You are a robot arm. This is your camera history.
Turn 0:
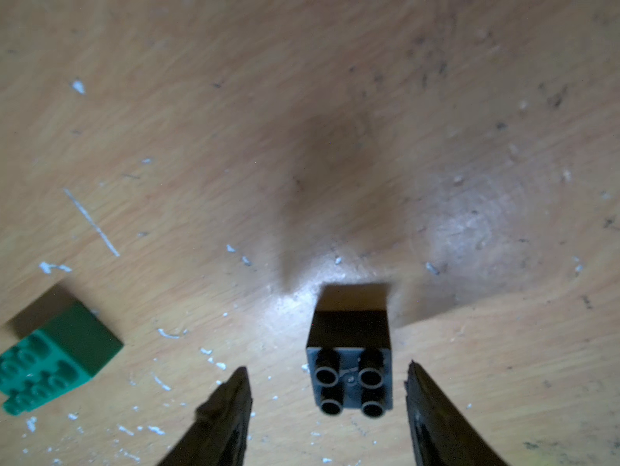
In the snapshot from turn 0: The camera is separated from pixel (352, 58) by 74 mm.
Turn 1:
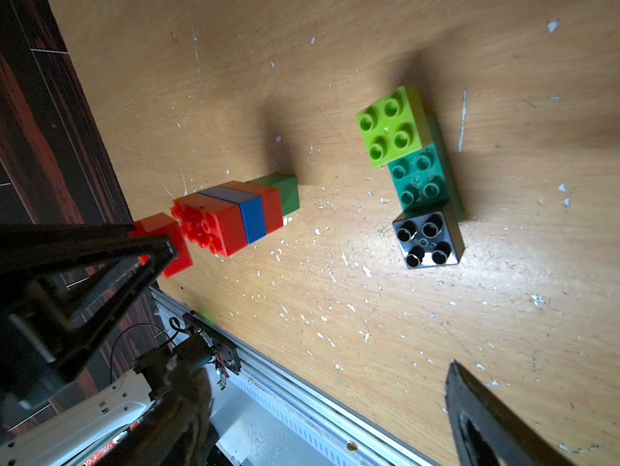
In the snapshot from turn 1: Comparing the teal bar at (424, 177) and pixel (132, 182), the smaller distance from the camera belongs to the teal bar at (424, 177).
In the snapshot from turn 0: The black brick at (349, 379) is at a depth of 96 mm.
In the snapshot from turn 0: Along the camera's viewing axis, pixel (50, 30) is 87 mm out.
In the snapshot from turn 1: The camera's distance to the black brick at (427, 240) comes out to 148 mm.
